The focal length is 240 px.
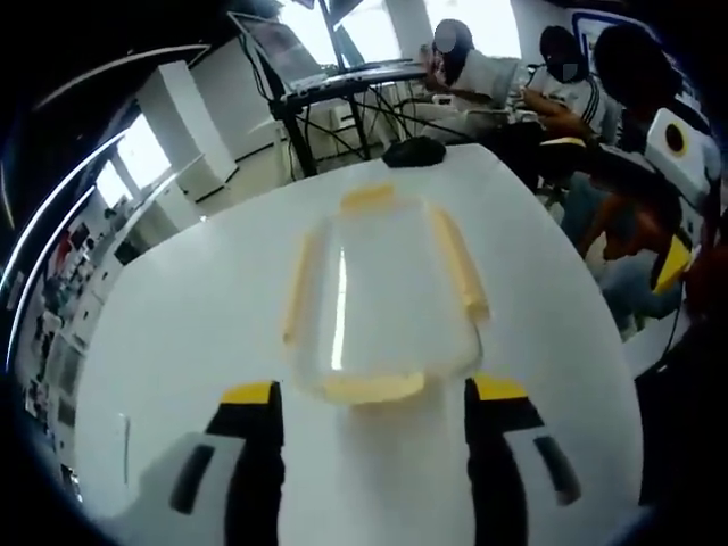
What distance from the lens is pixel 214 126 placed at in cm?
272.2

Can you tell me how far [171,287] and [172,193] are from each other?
8.195 ft

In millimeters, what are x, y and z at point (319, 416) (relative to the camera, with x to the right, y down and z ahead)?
(-33, 99, 141)

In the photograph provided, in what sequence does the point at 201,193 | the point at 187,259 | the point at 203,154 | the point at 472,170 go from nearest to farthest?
the point at 472,170, the point at 187,259, the point at 203,154, the point at 201,193

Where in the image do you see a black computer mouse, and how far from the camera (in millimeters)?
(413, 150), 309 millimeters

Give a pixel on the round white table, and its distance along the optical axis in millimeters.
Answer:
[171, 330], 239 millimeters

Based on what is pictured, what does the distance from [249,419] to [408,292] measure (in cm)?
14.3

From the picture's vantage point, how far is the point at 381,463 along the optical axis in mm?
112

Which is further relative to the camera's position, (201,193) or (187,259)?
(201,193)

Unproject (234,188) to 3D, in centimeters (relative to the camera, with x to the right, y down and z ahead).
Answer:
(-179.6, -114.9, 274.6)

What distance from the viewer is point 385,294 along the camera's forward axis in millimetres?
189

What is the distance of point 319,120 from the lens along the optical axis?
6.285ft

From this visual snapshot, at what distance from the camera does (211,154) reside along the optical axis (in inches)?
106.70

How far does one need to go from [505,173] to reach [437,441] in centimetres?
31.1

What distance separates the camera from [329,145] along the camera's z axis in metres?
2.181

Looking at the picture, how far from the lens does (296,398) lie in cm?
15.3

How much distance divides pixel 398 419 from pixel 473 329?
7.7 centimetres

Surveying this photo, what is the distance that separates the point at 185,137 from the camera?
2313mm

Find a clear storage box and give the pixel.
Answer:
(381,298)

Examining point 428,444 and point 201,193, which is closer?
point 428,444
